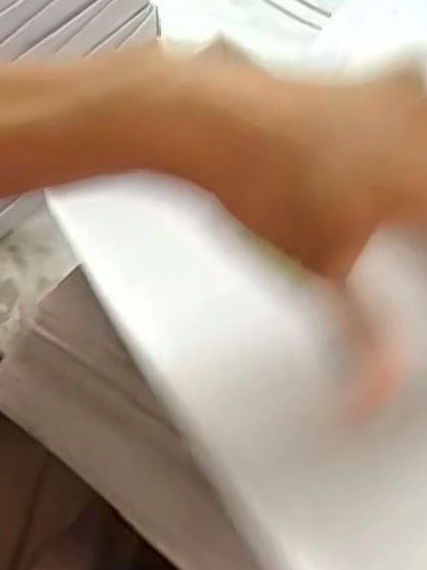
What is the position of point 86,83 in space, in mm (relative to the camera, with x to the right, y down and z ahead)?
(-43, -69, 227)

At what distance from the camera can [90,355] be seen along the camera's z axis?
34.4 centimetres

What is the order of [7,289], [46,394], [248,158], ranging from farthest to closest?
[7,289]
[46,394]
[248,158]

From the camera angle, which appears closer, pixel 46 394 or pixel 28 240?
pixel 46 394

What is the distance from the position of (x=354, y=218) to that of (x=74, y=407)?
0.192 m

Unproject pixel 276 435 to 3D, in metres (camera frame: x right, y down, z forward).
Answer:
(0.025, 0.058, 0.273)

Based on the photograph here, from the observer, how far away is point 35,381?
14.37 inches

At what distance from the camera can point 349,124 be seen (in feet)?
0.767

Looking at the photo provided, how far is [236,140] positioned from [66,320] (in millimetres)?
159

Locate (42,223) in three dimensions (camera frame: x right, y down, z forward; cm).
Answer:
(-13.1, -4.8, 52.0)

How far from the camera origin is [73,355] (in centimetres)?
34.7

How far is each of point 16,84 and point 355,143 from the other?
0.121m

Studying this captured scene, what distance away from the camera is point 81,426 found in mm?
364

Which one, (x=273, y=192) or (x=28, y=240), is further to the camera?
(x=28, y=240)

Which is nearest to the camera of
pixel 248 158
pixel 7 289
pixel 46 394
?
pixel 248 158

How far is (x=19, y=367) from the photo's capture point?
368mm

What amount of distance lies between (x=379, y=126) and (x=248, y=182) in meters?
0.052

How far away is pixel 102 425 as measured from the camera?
35.6 cm

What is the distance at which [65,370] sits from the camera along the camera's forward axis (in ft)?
1.152

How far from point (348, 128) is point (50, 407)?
0.732 feet

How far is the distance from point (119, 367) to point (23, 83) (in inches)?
6.14

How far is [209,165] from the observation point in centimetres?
23.2

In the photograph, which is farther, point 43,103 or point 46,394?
point 46,394
